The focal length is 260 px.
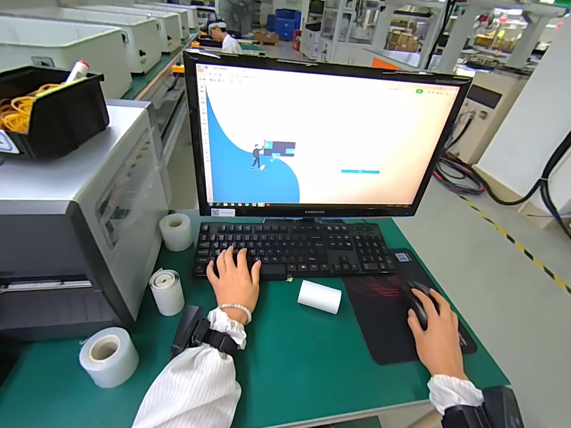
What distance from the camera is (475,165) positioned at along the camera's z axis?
2.335 metres

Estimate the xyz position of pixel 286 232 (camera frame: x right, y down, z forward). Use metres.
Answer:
(0.003, 0.043, 0.626)

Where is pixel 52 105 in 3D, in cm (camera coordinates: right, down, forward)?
(-28.5, -13.3, 32.3)

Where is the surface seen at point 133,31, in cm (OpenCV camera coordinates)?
(-75.4, -90.2, 130.6)

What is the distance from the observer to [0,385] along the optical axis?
14.51 inches

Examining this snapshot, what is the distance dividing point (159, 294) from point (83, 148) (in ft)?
0.824

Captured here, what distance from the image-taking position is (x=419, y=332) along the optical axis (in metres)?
0.471

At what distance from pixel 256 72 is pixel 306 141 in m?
0.152

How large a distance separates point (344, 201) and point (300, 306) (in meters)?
0.247

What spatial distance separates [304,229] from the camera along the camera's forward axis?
63.6 cm

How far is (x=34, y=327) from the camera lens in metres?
0.381

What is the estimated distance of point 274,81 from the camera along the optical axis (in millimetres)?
452

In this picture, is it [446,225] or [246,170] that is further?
[446,225]

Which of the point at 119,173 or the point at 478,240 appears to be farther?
the point at 478,240

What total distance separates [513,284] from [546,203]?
1.991 feet

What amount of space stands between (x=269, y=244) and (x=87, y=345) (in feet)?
1.149

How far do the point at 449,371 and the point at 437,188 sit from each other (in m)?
2.124

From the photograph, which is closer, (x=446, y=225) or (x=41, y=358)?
(x=41, y=358)

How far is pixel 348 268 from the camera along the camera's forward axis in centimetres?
57.5

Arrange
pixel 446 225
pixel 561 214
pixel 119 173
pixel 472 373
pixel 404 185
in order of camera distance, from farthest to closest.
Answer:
pixel 446 225
pixel 561 214
pixel 404 185
pixel 472 373
pixel 119 173

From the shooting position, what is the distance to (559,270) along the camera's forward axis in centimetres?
180.8

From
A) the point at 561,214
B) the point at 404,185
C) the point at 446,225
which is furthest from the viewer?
the point at 446,225

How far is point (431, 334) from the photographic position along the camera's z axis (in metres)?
0.455
